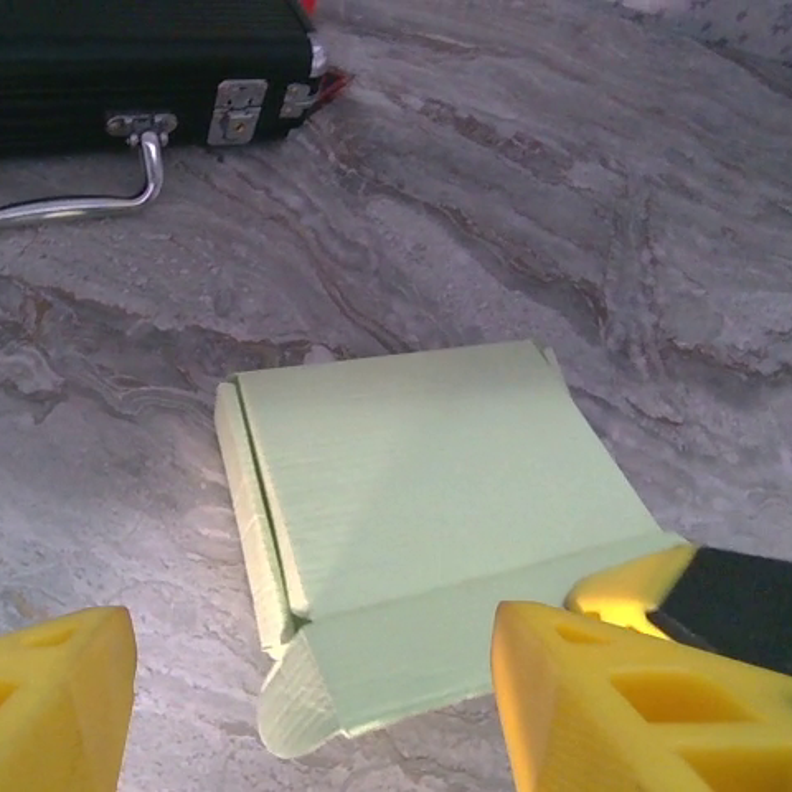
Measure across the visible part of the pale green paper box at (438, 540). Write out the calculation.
Real size: about 15.5 cm
Edge pixels: (248, 568), (647, 511)
Size in pixels = sqrt((647 - 248)^2 + (568 - 511)^2) = 403 px
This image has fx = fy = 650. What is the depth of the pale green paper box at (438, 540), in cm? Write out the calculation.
Distance from the camera = focal length * real size / size in pixels = 650 * 15.5 / 403 = 25.0 cm
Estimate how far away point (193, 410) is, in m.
0.291
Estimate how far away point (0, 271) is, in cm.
29.3
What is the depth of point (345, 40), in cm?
45.7
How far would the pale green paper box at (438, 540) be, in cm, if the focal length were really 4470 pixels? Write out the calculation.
Distance from the camera = focal length * real size / size in pixels = 4470 * 15.5 / 403 = 171.9 cm
